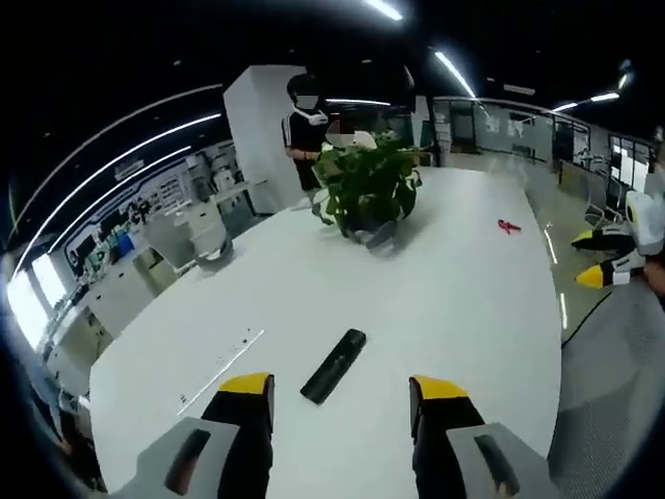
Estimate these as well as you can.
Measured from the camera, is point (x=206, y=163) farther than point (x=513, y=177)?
Yes.
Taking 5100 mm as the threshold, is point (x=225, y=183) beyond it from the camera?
No.
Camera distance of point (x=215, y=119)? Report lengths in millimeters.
Approximately 3221 mm.
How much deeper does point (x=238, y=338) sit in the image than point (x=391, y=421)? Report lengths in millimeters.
My estimate is 181 mm.
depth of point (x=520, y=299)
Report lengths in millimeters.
353 mm.
